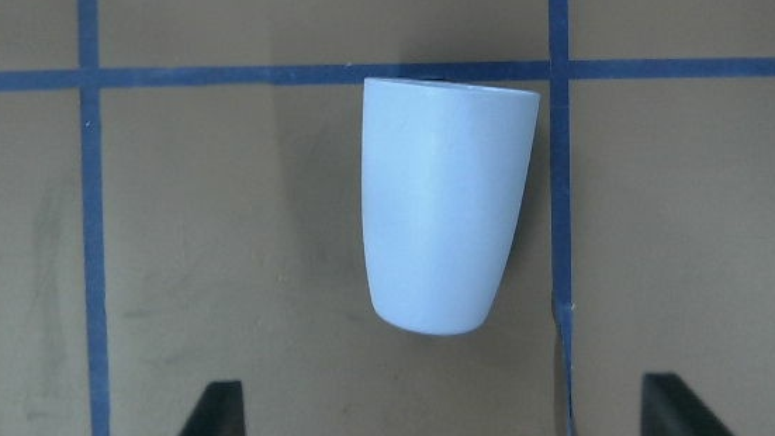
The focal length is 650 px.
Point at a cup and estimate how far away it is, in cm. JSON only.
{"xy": [447, 146], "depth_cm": 26.3}
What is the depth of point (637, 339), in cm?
34.2
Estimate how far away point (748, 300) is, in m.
0.34
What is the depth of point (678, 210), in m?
0.34
